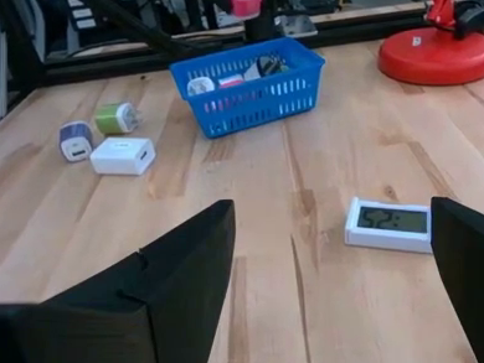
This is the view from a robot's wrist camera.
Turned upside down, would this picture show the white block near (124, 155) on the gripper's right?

yes

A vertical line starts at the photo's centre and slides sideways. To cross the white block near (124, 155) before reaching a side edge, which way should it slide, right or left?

left

